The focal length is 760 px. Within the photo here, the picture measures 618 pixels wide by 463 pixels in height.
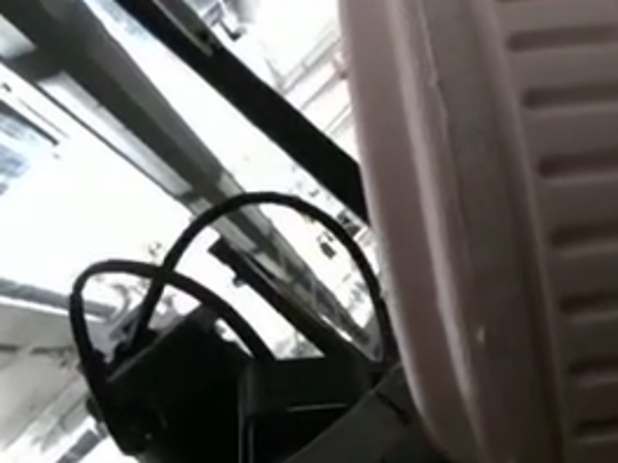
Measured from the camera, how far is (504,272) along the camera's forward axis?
0.061m

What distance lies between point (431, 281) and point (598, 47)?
26mm

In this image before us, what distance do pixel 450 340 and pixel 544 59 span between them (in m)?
0.026

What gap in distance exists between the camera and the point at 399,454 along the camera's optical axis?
0.213 ft

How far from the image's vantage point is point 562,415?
6.0 cm

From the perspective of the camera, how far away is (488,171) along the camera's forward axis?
6.3 centimetres

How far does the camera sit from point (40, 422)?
4.463 meters

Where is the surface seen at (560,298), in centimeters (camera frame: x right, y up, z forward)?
(2.0, -0.6, 6.0)

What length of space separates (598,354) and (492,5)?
0.033m

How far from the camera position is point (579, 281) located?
6.0 cm

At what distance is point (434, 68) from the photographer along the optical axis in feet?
0.218

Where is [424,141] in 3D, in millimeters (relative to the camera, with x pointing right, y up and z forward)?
(10, 8, 65)

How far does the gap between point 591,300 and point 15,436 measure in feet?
15.656

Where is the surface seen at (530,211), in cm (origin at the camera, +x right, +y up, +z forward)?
(1.8, 0.2, 6.1)

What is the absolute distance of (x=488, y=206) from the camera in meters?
0.062

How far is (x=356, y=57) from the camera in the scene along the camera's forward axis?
73 mm
